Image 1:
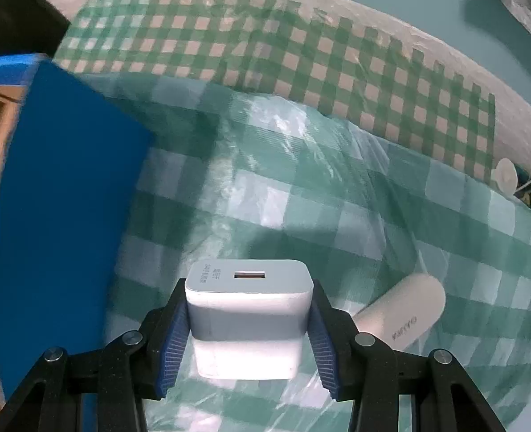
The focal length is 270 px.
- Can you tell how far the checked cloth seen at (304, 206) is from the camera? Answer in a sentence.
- The depth is 172 mm.
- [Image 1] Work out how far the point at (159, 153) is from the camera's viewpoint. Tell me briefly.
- Roughly 170 mm.
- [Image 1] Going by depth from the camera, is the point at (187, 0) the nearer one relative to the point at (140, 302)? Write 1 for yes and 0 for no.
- 0
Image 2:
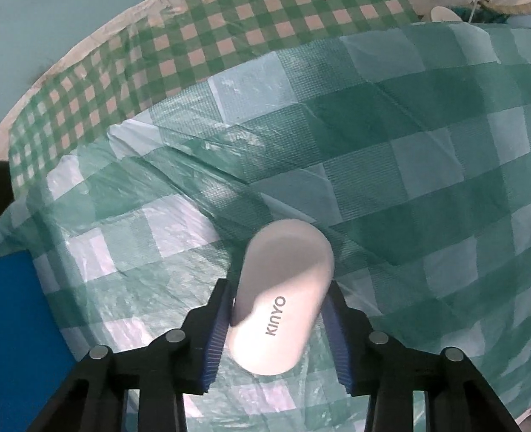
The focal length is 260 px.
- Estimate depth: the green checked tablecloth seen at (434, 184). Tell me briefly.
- Depth: 112 mm.
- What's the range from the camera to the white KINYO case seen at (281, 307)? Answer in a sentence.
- The camera is 102 mm from the white KINYO case seen at (281, 307).
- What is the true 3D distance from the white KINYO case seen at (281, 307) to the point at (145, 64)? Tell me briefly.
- 555 mm
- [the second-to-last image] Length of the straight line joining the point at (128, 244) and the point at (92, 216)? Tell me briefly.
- roughly 48 mm
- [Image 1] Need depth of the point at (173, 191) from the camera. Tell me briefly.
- Approximately 171 mm.
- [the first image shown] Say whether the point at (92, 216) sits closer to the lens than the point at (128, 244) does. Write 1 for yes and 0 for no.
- 1
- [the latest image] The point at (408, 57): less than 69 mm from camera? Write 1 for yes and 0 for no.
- 0
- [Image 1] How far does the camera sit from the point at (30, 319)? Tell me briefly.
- Roughly 86 mm from the viewpoint.
